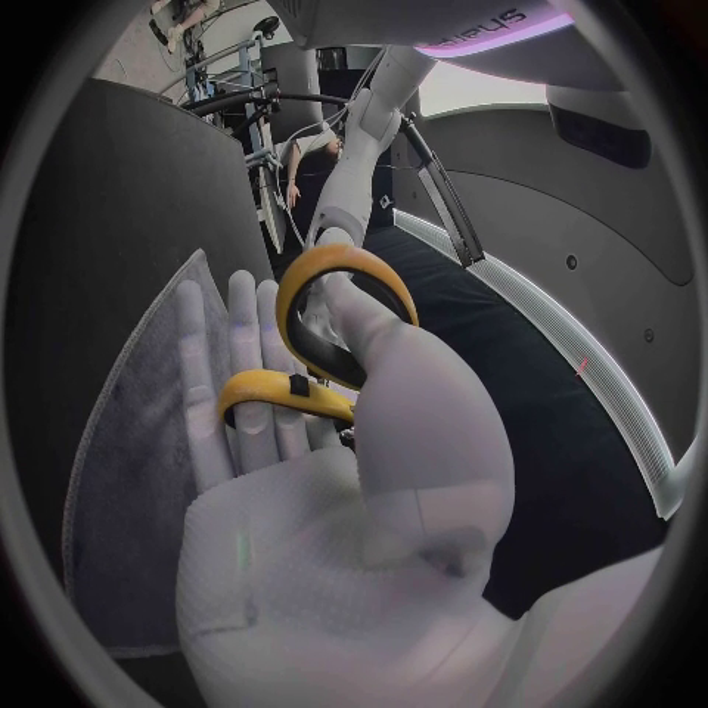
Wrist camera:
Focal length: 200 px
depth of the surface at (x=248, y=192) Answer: 46.9 centimetres
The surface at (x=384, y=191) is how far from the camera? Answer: 245.9 centimetres
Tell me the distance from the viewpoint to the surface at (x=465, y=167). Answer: 124.6 centimetres
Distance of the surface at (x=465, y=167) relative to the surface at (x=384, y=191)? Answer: 143.3 centimetres
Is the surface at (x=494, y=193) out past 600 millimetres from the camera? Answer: yes
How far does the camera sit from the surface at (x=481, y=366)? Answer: 100.4 centimetres
